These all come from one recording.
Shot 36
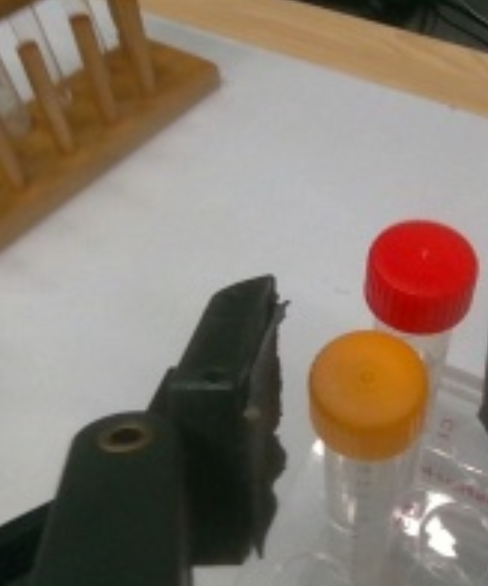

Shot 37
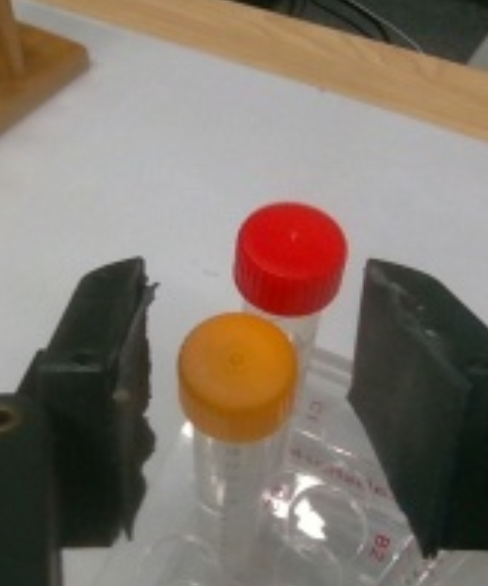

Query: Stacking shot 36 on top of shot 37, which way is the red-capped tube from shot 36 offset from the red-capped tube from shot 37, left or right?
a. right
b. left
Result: a
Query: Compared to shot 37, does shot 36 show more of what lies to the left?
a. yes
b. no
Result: a
